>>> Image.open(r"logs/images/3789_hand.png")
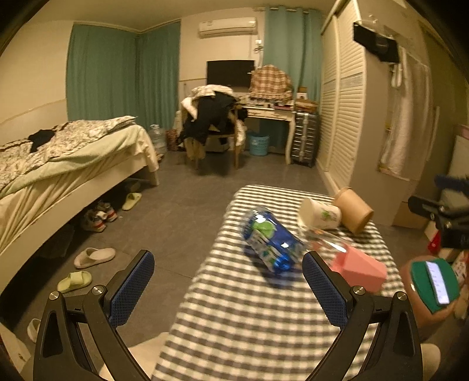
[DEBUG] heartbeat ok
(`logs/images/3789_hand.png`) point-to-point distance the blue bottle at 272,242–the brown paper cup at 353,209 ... 8.9 inches
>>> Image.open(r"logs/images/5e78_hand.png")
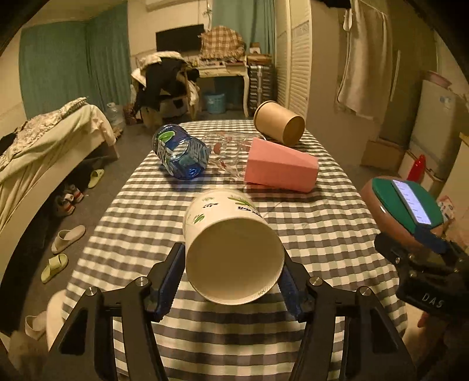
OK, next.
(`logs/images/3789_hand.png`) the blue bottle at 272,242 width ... 2.5 inches
